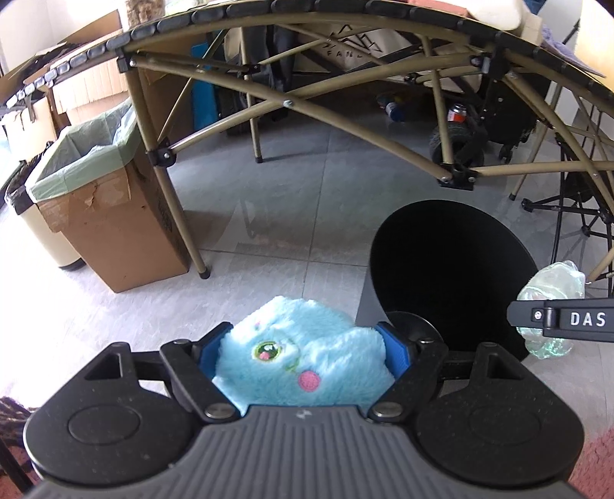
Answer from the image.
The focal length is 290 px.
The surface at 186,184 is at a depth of 801 mm.
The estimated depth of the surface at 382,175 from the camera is 791 mm.
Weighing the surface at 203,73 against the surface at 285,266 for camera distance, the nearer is the surface at 203,73.
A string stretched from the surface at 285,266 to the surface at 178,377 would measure 541 mm.
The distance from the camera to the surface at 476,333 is 377 mm.
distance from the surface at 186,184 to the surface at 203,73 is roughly 614 mm
